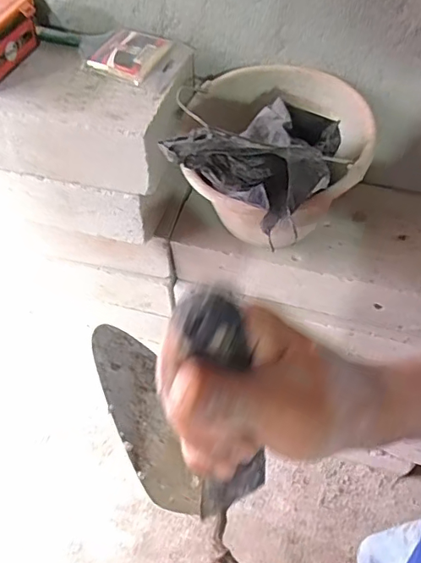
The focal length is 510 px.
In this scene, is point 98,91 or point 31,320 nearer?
point 98,91

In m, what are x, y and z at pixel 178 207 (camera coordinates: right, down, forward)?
(-0.050, -0.115, 0.805)

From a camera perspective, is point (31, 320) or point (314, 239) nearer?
point (314, 239)

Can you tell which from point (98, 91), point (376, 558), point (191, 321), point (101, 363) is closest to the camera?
point (191, 321)

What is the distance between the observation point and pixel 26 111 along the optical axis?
2.083 ft

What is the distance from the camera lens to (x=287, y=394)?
0.228 m

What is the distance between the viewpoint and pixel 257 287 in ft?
2.622

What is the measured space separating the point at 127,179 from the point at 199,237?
0.542 ft

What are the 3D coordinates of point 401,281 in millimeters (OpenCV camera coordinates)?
(266, 0, 724)

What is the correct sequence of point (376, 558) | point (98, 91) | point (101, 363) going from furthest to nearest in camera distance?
point (376, 558), point (98, 91), point (101, 363)

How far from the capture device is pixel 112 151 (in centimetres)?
63.7

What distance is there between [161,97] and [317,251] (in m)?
0.309

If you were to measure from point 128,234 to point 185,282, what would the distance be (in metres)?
0.150

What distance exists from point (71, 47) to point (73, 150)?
0.548 ft

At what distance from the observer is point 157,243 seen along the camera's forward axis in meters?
0.789

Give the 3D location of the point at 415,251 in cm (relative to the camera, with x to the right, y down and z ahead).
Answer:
(29.9, -4.4, 75.8)

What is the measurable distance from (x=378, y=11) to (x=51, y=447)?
114.3 cm

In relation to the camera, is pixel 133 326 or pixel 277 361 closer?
pixel 277 361

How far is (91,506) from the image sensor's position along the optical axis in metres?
1.191

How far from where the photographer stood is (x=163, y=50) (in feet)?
2.266

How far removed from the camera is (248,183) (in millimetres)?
503

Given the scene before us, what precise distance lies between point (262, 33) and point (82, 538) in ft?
3.602

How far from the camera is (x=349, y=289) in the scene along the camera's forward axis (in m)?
0.747
